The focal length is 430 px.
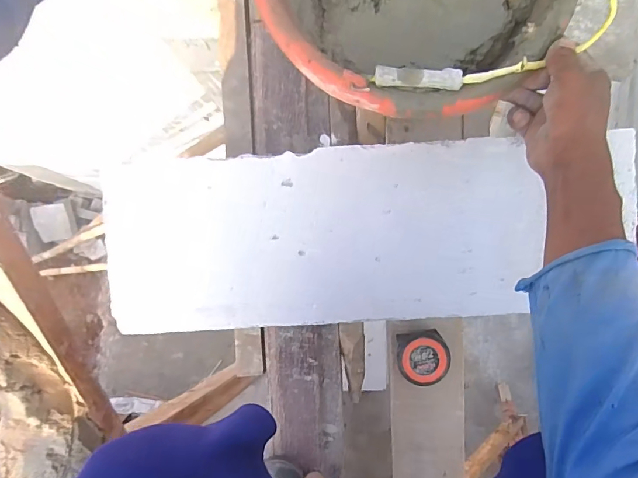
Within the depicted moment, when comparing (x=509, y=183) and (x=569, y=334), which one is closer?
(x=569, y=334)

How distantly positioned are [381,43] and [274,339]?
0.377 m

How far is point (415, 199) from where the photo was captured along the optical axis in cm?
46.0

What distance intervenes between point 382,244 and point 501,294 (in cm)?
14.1

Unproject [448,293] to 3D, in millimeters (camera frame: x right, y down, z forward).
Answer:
(144, 60, 452)

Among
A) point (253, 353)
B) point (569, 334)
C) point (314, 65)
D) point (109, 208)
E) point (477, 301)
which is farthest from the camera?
point (253, 353)

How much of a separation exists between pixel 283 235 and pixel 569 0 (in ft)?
1.135

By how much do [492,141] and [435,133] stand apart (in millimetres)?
118

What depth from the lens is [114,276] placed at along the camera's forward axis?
0.517 meters

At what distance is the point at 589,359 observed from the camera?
0.255 m

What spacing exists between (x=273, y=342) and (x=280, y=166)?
0.782 ft

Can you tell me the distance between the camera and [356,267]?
473mm

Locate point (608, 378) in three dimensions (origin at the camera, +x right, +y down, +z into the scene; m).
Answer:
(0.185, 0.089, 0.240)

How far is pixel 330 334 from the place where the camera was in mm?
575

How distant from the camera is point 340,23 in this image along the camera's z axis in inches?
16.36

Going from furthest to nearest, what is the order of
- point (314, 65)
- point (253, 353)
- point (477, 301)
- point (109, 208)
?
point (253, 353) > point (109, 208) > point (477, 301) > point (314, 65)

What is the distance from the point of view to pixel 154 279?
0.507m

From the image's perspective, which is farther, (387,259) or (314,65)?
(387,259)

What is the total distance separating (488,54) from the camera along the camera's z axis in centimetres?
41.6

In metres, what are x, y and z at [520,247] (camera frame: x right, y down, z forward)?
(0.216, 0.009, 0.430)

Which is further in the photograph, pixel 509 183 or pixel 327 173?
pixel 327 173

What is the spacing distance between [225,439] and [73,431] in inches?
13.07

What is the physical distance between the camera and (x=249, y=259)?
494mm
